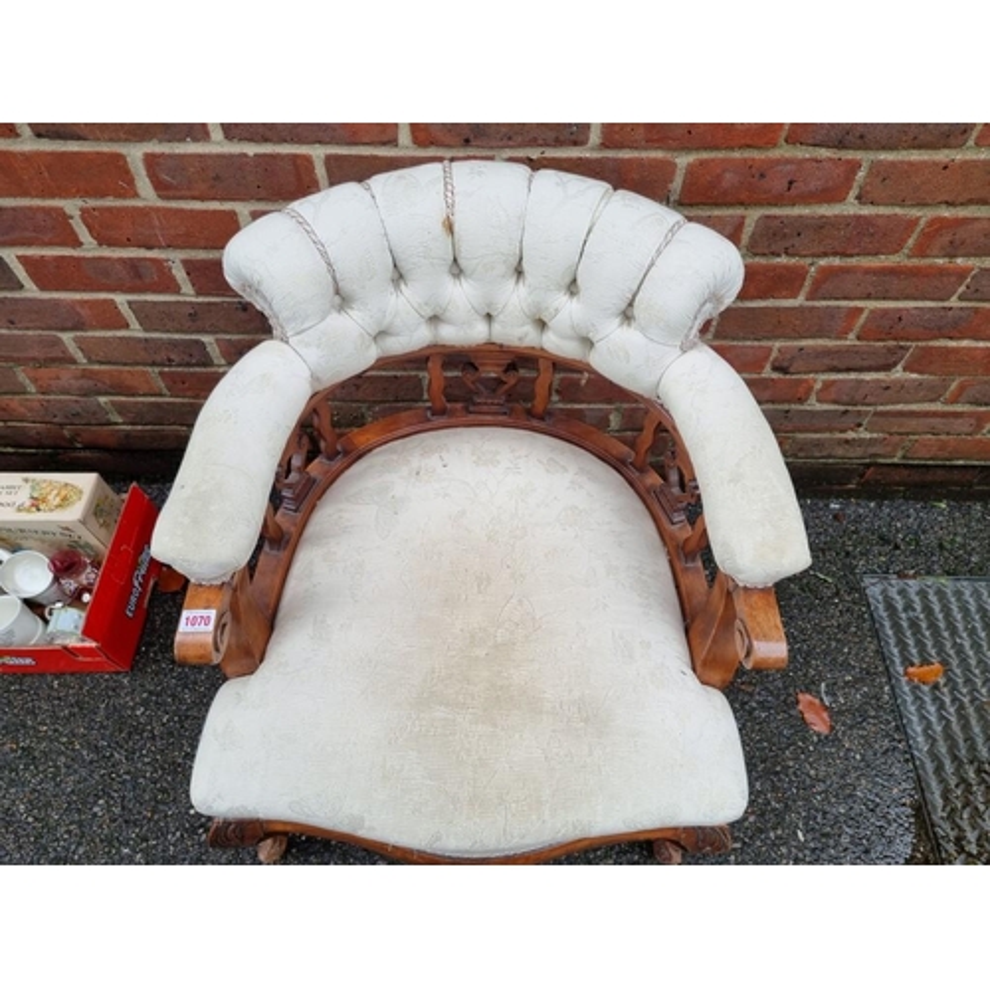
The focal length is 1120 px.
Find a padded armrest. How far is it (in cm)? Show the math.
Pixel: (735, 470)
Edge pixels: (690, 351), (777, 581)
Size in pixels = √((777 − 690)² + (581 − 351)²) = 246 px
Real size ≈ 23.2 cm
Depth = focal length × real size ÷ size in pixels = 1120 × 23.2 ÷ 246 = 105.6 cm
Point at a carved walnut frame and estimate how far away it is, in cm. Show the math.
Pixel: (503, 404)
Edge pixels: (189, 589), (771, 589)
Size in pixels = 771 − 189 = 582 px
Real size ≈ 65.5 cm
Depth = focal length × real size ÷ size in pixels = 1120 × 65.5 ÷ 582 = 126.0 cm
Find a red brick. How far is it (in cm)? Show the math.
Pixel: (692, 135)
Edge pixels: (602, 135), (783, 133)
Size in pixels = √((783 − 602)² + (135 − 133)²) = 181 px
Real size ≈ 20.3 cm
Depth = focal length × real size ÷ size in pixels = 1120 × 20.3 ÷ 181 = 125.6 cm
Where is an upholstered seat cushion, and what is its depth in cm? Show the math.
Pixel: (474, 662)
Edge pixels: (220, 690), (684, 646)
Size in pixels = √((684 − 220)² + (690 − 646)²) = 466 px
Real size ≈ 47.6 cm
Depth = focal length × real size ÷ size in pixels = 1120 × 47.6 ÷ 466 = 114.4 cm
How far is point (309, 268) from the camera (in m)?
1.095
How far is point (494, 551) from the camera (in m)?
1.221
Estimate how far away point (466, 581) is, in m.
1.204
